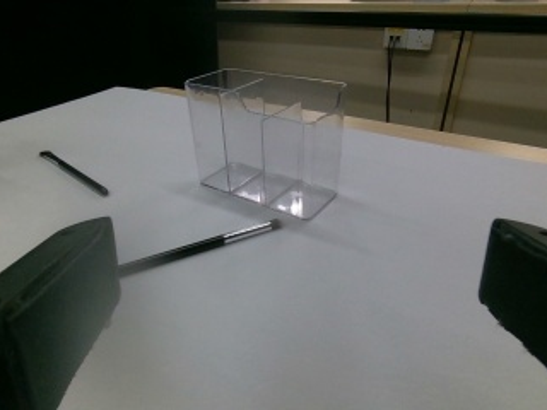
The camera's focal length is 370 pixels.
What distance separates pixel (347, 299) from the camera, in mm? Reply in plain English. It's 234 millimetres away.
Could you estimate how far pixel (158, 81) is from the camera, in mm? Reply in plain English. Somewhere near 1247 millimetres.
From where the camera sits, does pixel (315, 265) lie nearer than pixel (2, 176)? yes
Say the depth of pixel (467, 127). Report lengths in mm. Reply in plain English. The camera is 1411 millimetres from pixel (467, 127).
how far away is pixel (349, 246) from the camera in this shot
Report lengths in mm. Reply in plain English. About 279 millimetres.
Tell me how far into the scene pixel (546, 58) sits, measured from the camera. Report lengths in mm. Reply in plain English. Its depth is about 1198 millimetres.
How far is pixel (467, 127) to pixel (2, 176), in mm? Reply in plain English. My estimate is 1468 millimetres.
